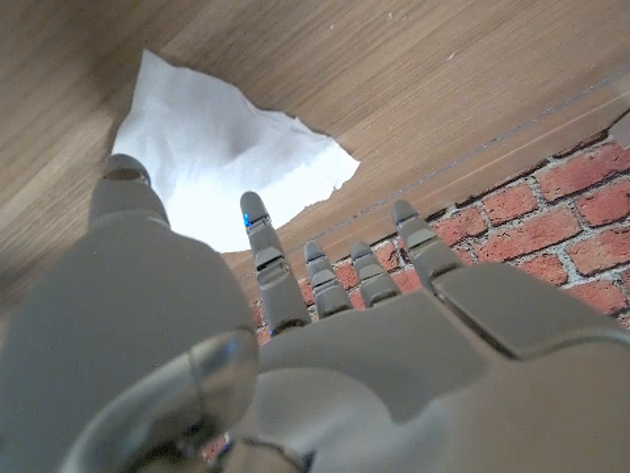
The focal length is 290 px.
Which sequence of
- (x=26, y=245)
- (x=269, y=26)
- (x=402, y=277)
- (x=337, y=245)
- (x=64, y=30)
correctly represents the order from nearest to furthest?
1. (x=64, y=30)
2. (x=269, y=26)
3. (x=26, y=245)
4. (x=337, y=245)
5. (x=402, y=277)

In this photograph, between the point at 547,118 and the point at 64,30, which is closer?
the point at 64,30

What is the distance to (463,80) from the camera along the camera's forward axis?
24.2cm

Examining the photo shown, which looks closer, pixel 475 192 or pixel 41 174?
pixel 41 174

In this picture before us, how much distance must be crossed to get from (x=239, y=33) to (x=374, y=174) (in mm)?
229

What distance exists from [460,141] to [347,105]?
19.9cm

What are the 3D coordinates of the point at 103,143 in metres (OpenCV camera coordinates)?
(-0.115, -0.046, 0.153)

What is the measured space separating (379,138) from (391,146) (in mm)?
27

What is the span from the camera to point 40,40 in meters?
0.10

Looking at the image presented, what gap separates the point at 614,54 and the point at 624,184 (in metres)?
0.38

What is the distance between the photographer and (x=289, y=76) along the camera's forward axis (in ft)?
0.55

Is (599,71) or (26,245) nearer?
(26,245)

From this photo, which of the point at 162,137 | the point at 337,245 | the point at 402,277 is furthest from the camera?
the point at 402,277

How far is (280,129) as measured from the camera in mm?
201

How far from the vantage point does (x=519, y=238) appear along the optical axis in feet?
2.01

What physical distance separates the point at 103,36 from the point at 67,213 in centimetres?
12.9

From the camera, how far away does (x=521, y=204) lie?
61.7cm

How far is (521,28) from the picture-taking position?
213 mm

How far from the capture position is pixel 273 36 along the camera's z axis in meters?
0.14

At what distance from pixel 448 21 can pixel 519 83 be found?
0.15 metres

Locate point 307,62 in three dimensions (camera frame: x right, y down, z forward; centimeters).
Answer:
(-0.4, -8.8, 16.3)

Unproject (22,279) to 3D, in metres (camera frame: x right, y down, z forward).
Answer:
(-0.252, 0.034, 0.237)

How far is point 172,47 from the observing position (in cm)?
12.6
